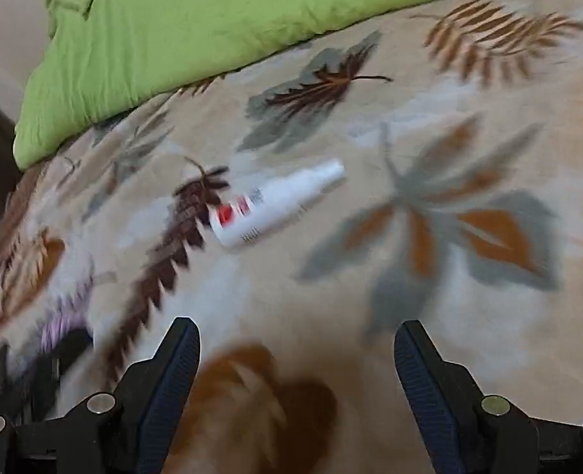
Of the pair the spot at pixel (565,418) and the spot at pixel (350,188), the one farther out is the spot at pixel (350,188).
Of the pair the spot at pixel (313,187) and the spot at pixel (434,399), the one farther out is the spot at pixel (313,187).
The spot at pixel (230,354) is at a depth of 0.23 m.
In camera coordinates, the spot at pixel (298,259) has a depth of 0.25 m.
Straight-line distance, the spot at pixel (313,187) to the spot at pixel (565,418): 0.20 m.
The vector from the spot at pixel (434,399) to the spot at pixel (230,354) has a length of 0.17 m.
